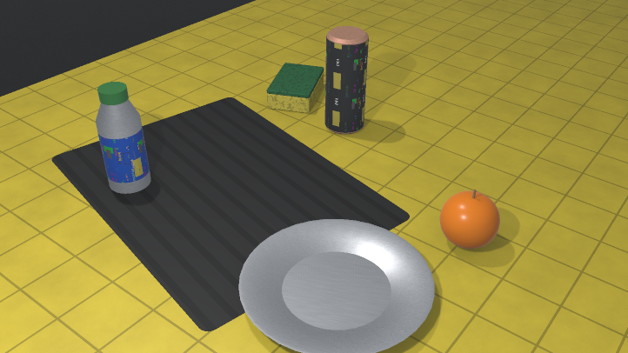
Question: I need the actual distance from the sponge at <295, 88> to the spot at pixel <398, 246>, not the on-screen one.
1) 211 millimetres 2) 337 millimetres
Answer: 2

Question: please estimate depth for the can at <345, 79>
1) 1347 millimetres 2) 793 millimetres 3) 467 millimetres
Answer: 2

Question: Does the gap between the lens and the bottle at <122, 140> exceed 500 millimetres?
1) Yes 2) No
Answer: 1

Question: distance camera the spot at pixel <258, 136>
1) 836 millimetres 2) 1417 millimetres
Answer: 1

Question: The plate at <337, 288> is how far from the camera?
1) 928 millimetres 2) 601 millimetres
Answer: 2

